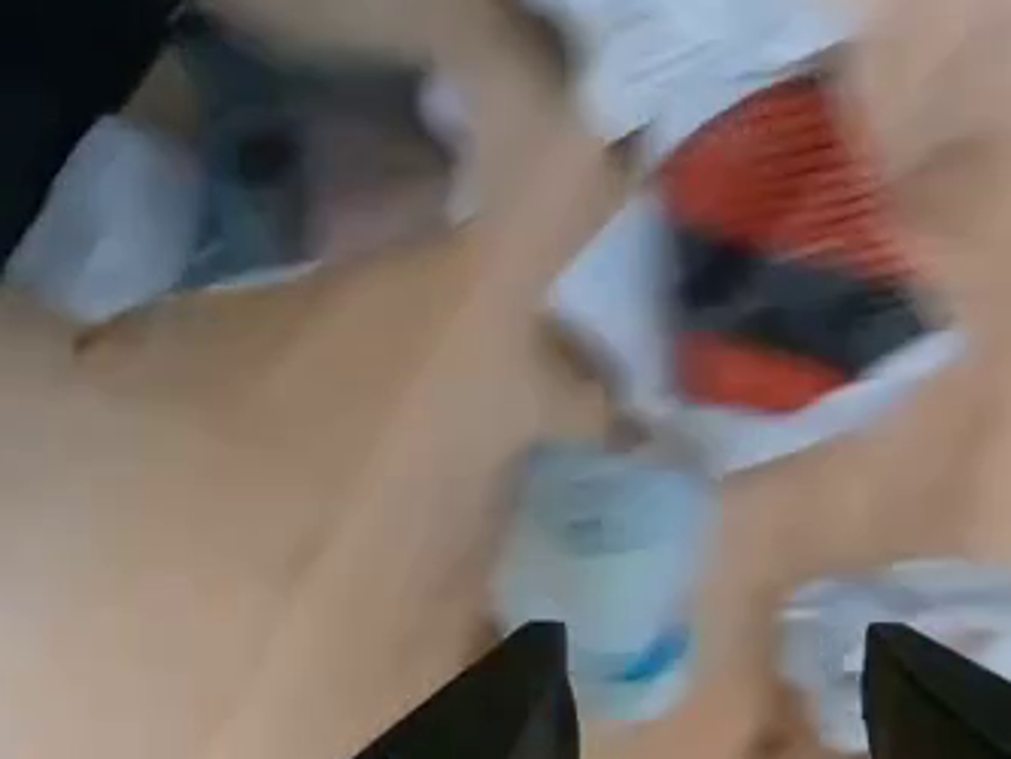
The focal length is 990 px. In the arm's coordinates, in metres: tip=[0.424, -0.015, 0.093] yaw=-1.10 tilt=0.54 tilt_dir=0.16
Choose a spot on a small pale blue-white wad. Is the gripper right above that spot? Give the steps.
Small pale blue-white wad: at (602, 563)
Going straight down, the gripper lands at: (630, 669)
Error right in the picture ~ -0.006 m
Error up in the picture ~ 0.017 m
Picture right, in the arm's axes = (cos(yaw), sin(yaw)) = (cos(-1.10), sin(-1.10)) = (0.454, -0.891)
Picture up, in the arm's axes = (-sin(yaw), cos(yaw)) = (0.891, 0.454)
Move = error right * picture right + error up * picture up = -0.006 * (0.454, -0.891) + 0.017 * (0.891, 0.454) = (0.012, 0.013) m
Target = tip + move = (0.424, -0.015) + (0.012, 0.013) = (0.436, -0.002) m
Distance to move = sqrt(0.012**2 + 0.013**2) = 0.018 m
Lined up (within 0.02 m)? 0.018 < 0.02, so yes
